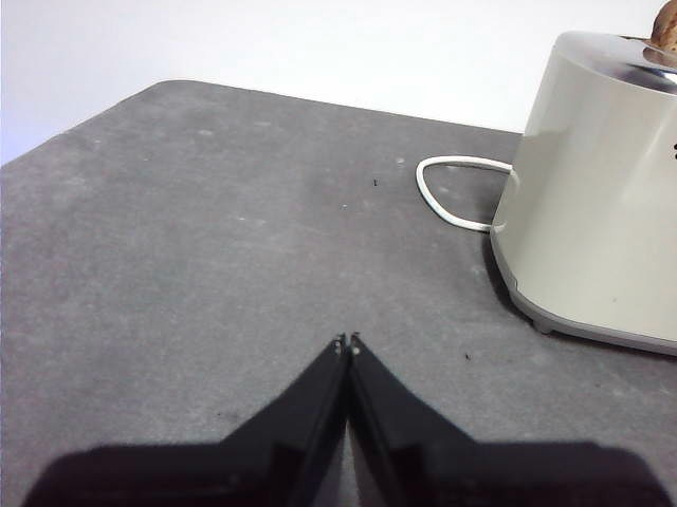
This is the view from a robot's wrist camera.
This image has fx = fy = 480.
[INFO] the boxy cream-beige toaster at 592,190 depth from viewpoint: 27.9 centimetres
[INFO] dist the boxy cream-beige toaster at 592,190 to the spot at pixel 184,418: 25.7 centimetres
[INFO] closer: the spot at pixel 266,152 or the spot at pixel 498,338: the spot at pixel 498,338
